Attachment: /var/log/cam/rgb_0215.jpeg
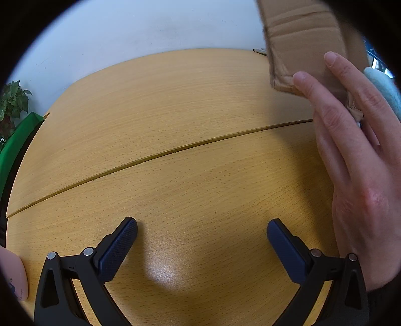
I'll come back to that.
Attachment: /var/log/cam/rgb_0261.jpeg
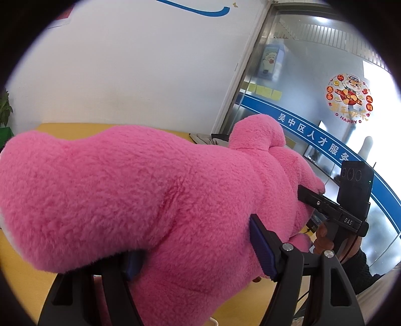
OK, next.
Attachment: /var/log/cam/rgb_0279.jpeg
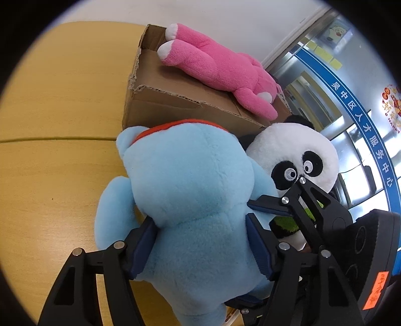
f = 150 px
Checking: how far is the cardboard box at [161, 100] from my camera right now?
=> Roughly 12.6 cm.
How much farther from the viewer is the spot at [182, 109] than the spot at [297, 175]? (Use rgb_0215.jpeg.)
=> Roughly 5.0 cm.
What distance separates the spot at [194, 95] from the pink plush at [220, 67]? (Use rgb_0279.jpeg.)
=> Roughly 9.6 cm.
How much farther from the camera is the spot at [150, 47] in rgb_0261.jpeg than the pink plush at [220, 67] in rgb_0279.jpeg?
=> 35.5 cm.
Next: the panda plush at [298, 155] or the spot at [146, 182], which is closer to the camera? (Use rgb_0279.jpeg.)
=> The spot at [146, 182].
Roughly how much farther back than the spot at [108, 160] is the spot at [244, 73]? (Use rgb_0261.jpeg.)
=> Roughly 91.9 cm.
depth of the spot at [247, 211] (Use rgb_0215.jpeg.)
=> Roughly 14.5 cm.
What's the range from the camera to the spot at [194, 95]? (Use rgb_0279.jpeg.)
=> Roughly 28.9 cm.
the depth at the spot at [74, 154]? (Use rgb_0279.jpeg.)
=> Roughly 13.9 cm.
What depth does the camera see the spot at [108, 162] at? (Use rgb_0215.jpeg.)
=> Roughly 16.8 cm.
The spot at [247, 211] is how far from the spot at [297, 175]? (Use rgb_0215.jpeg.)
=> Roughly 8.9 cm.
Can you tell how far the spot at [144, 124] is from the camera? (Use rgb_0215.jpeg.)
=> Roughly 20.2 cm.
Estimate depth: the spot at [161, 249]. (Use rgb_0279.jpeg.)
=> Roughly 9.0 cm.
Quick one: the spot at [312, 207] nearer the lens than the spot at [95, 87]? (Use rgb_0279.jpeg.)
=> Yes.
